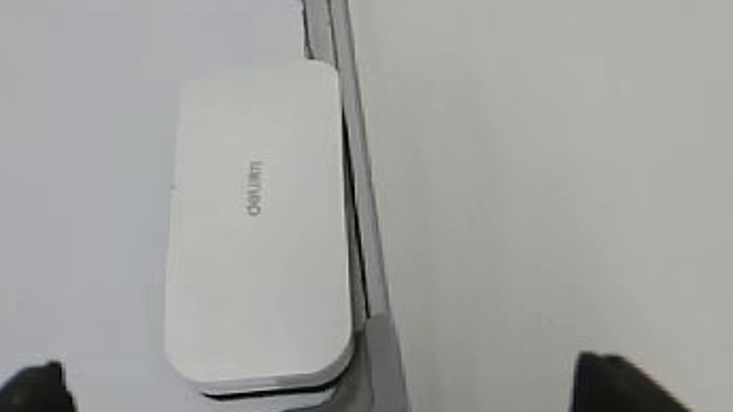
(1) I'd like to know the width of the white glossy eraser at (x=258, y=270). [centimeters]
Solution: 6.4 cm
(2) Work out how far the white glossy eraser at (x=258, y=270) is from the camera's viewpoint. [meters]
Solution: 0.370 m
